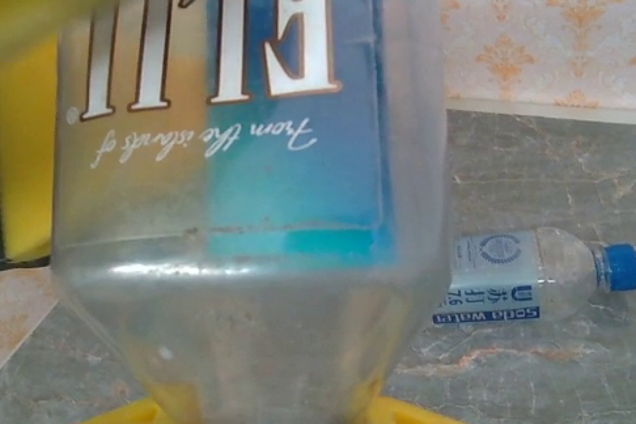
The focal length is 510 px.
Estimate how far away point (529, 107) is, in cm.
53.9
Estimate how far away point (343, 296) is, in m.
0.06
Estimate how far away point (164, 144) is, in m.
0.07
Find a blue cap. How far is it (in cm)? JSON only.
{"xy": [622, 255], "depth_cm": 34.6}
